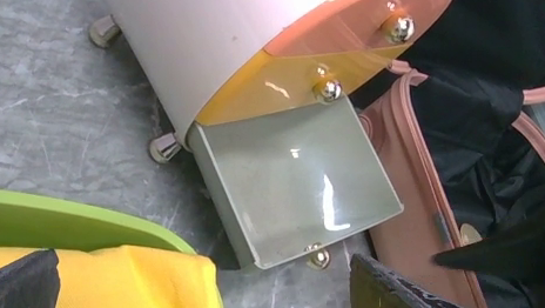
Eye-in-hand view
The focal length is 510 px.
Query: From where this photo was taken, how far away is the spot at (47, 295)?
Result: 0.133m
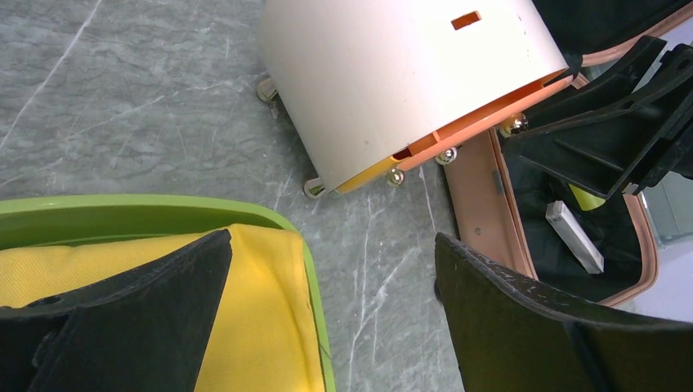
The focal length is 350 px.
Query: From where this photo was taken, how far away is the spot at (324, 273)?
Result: 0.398m
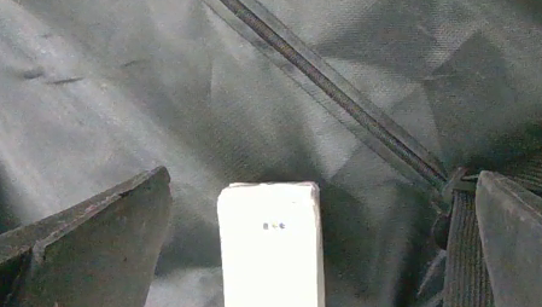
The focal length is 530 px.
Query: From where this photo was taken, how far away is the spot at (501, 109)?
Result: 0.207m
